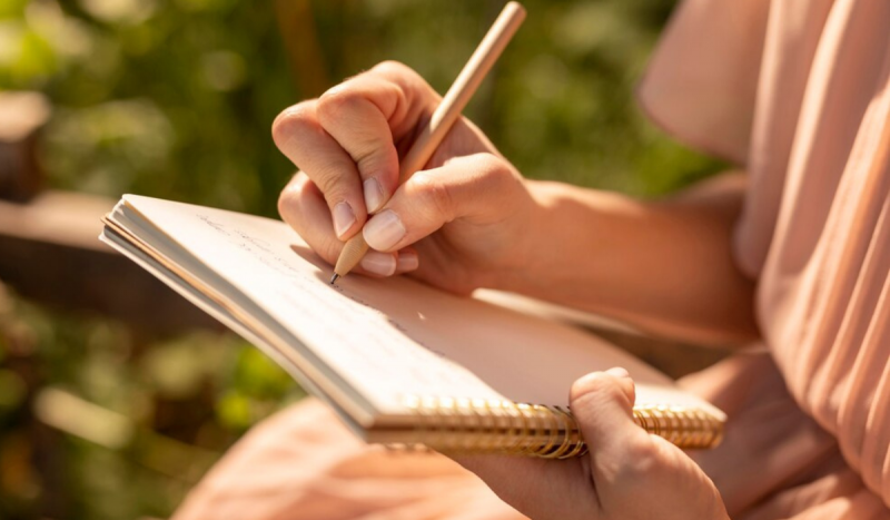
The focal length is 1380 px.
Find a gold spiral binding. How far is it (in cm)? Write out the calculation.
Location: (540, 427)
Edge pixels: (415, 427), (722, 429)
Size in pixels = sqrt((722 - 415)**2 + (429 - 427)**2) = 307 px
Actual size ~ 9.6 cm
Depth = focal length * actual size / size in pixels = 1380 * 9.6 / 307 = 43.2 cm
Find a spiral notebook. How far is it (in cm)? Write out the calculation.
Location: (394, 337)
Edge pixels: (105, 235), (710, 444)
Size in pixels = sqrt((710 - 105)**2 + (444 - 235)**2) = 640 px
Actual size ~ 20.9 cm
Depth = focal length * actual size / size in pixels = 1380 * 20.9 / 640 = 45.1 cm
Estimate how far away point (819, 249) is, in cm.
53.2
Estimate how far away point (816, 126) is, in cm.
53.0
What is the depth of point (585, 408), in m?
0.44
